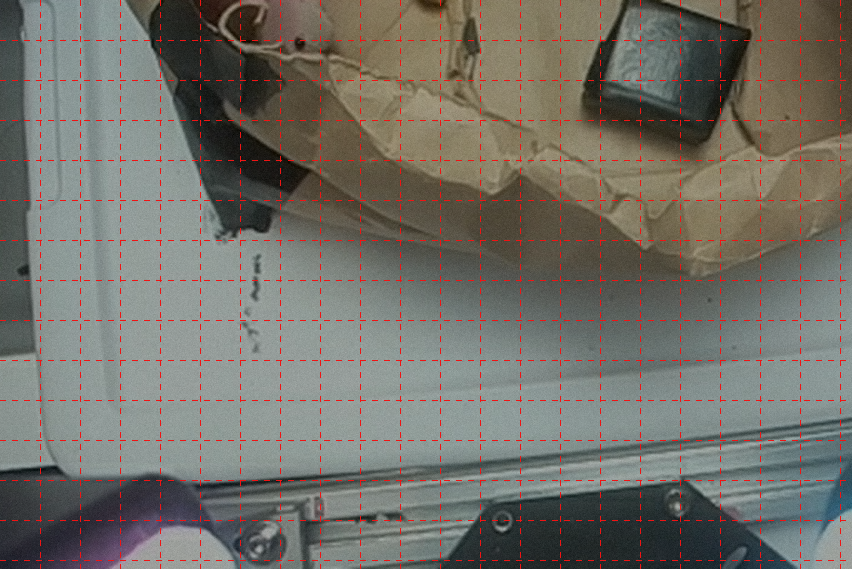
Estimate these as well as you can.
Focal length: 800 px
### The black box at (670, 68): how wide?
4.7 centimetres

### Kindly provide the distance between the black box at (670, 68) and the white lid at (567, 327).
9.9 centimetres

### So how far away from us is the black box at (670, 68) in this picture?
27.6 centimetres

